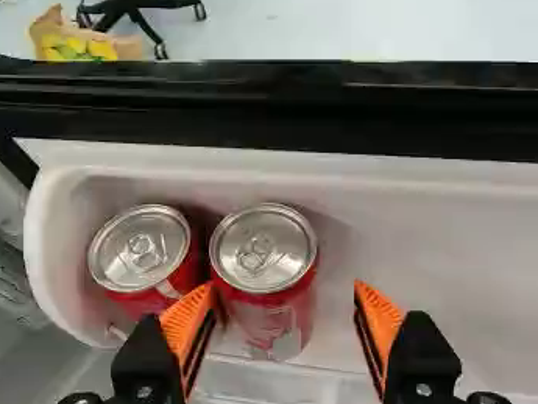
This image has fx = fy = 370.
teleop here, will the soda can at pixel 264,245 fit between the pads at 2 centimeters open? No.
